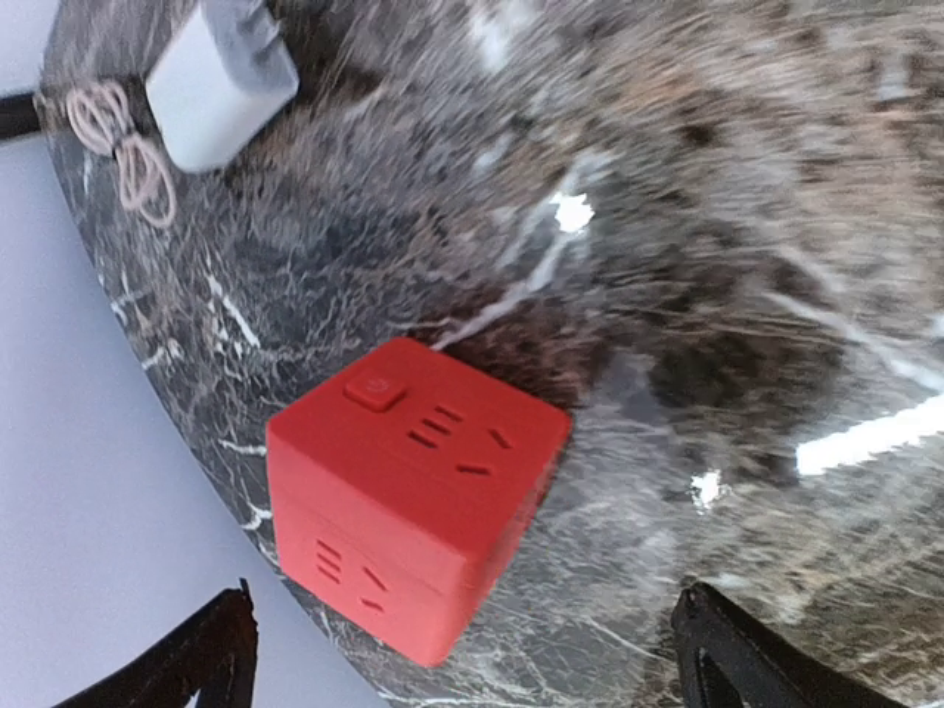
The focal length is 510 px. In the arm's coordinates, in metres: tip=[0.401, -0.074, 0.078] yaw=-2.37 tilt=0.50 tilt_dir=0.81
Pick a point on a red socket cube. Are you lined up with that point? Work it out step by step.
Red socket cube: at (413, 494)
Going straight down, the gripper lands at: (514, 559)
Gap right in the image ≈ -0.019 m
Gap up in the image ≈ 0.019 m
Image right, in the arm's axes = (cos(yaw), sin(yaw)) = (cos(-2.37), sin(-2.37)) = (-0.717, -0.697)
Image up, in the arm's axes = (-sin(yaw), cos(yaw)) = (0.697, -0.717)
Move = gap right × image right + gap up × image up = -0.019 × (-0.717, -0.697) + 0.019 × (0.697, -0.717) = (0.027, 0.000) m
New position = tip + move = (0.401, -0.074) + (0.027, 0.000) = (0.428, -0.074) m
Distance to move = √(0.027² + 0.000²) = 0.027 m
Lined up (within 0.02 m)? 0.027 ≥ 0.02, so no
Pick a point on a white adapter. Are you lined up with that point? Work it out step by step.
White adapter: at (219, 83)
Going straight down, the gripper lands at: (514, 559)
Gap right in the image ≈ -0.096 m
Gap up in the image ≈ 0.110 m
Image right, in the arm's axes = (cos(yaw), sin(yaw)) = (cos(-2.37), sin(-2.37)) = (-0.717, -0.697)
Image up, in the arm's axes = (-sin(yaw), cos(yaw)) = (0.697, -0.717)
Move = gap right × image right + gap up × image up = -0.096 × (-0.717, -0.697) + 0.110 × (0.697, -0.717) = (0.146, -0.012) m
New position = tip + move = (0.401, -0.074) + (0.146, -0.012) = (0.547, -0.086) m
Distance to move = √(0.146² + (-0.012)²) = 0.146 m
Lined up (within 0.02 m)? 0.146 ≥ 0.02, so no
